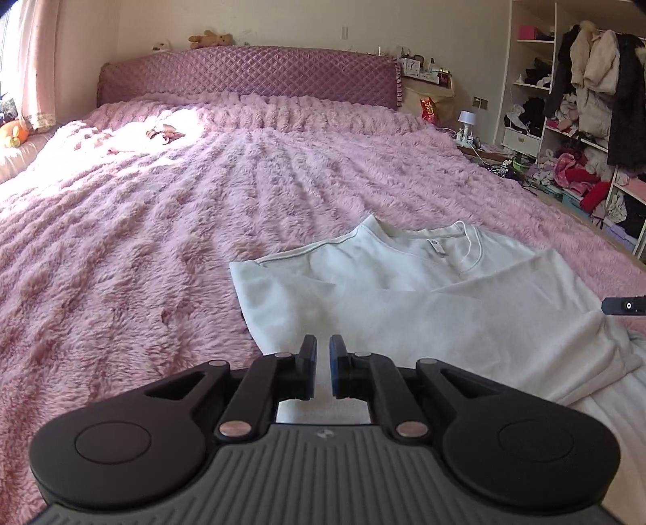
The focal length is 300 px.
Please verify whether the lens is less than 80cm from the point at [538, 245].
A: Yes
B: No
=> A
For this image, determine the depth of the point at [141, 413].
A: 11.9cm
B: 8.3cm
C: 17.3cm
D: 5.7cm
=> D
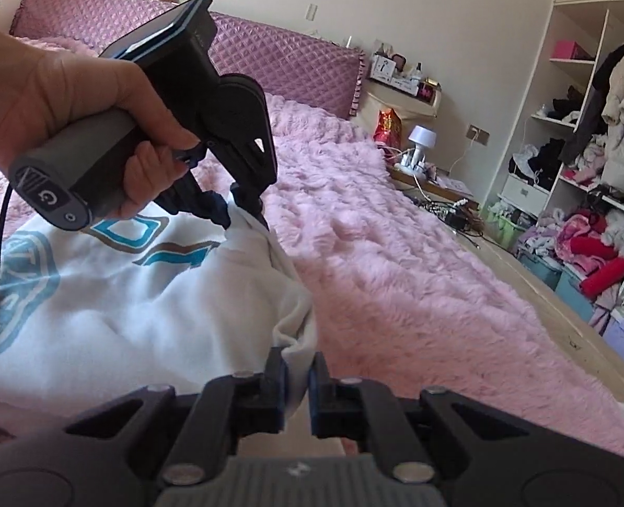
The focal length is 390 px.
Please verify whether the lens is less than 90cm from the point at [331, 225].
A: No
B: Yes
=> B
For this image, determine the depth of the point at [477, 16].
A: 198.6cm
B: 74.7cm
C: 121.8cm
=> A
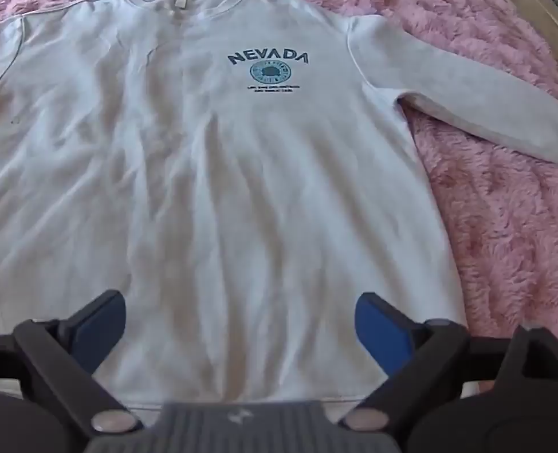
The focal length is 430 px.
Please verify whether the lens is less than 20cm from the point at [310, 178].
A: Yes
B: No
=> B
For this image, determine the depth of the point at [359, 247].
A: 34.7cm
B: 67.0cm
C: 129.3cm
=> A
